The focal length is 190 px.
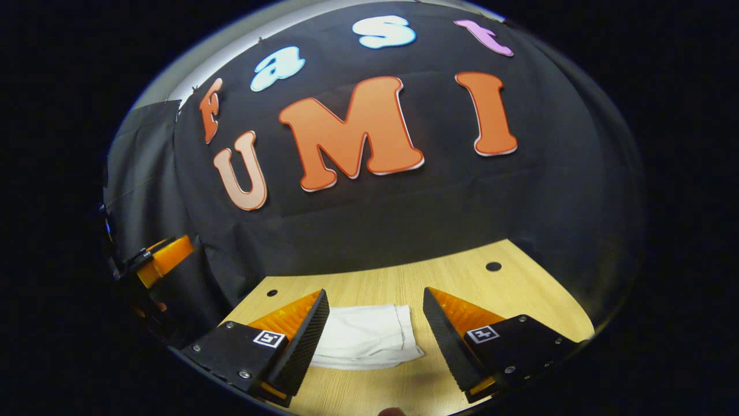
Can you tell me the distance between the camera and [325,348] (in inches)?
10.92

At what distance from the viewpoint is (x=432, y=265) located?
0.587 metres

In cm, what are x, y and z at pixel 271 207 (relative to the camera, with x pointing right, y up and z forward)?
(-33.7, 1.9, 56.6)

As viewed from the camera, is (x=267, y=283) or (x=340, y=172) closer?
(x=340, y=172)

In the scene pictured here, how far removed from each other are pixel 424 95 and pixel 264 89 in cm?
50.6

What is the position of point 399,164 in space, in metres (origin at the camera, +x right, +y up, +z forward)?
(0.079, 0.146, 0.481)

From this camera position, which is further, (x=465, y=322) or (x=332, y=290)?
(x=332, y=290)

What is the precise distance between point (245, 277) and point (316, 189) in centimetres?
63.0

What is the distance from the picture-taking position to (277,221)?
1.929 feet

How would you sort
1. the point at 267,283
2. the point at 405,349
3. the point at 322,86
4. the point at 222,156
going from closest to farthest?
the point at 405,349 → the point at 322,86 → the point at 222,156 → the point at 267,283

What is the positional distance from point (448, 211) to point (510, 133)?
1.177 ft

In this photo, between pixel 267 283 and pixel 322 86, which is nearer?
pixel 322 86

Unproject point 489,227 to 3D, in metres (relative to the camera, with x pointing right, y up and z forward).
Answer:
(0.421, -0.062, 0.559)

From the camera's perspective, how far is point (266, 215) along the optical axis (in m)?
0.583

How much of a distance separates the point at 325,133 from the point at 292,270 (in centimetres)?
60.9

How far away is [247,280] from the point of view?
0.685 m

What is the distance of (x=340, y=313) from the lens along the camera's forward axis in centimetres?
39.2

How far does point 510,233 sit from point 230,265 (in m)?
1.214

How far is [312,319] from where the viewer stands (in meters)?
0.099

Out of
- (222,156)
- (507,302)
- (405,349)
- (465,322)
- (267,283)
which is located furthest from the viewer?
(267,283)

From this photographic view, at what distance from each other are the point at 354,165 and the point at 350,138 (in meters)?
0.085

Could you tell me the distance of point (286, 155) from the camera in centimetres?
48.5

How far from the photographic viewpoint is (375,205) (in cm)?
54.2
